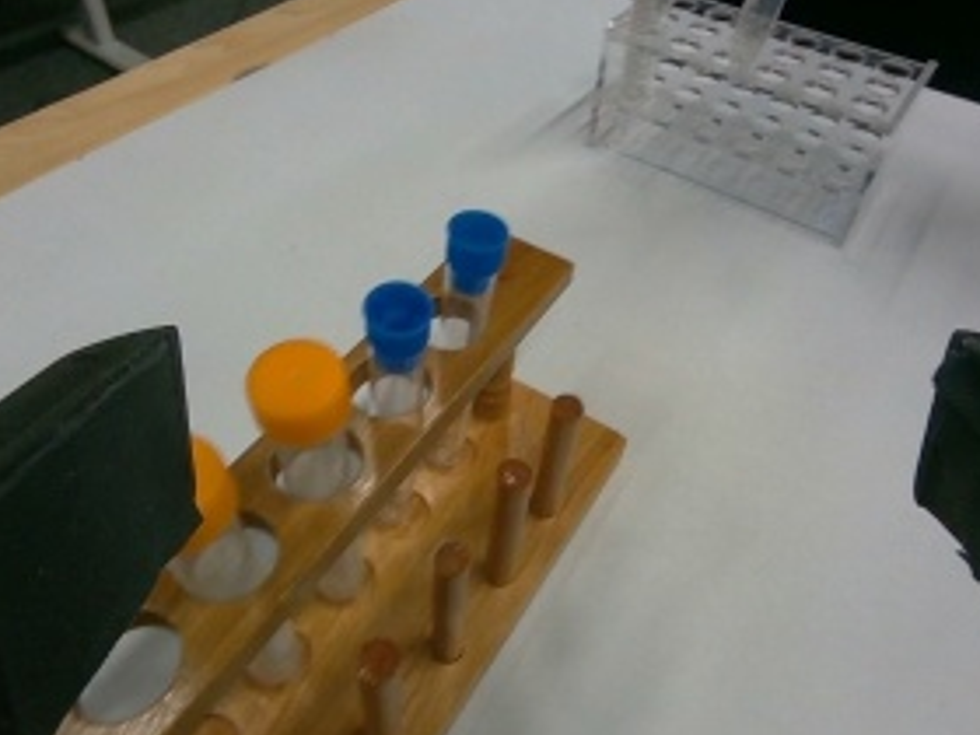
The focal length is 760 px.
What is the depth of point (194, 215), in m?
0.389
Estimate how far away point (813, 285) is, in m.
0.375
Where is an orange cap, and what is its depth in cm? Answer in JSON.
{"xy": [295, 376], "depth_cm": 15.6}
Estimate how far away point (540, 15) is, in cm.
57.5
